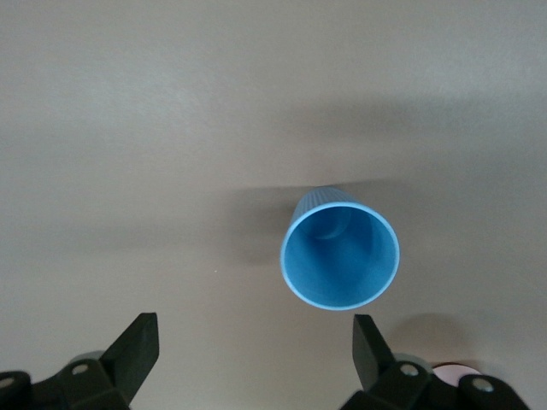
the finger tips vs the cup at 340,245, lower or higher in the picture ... Lower
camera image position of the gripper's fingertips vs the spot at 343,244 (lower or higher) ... Lower
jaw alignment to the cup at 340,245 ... Right 0.072 m, then up 0.013 m
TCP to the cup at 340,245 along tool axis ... 0.157 m
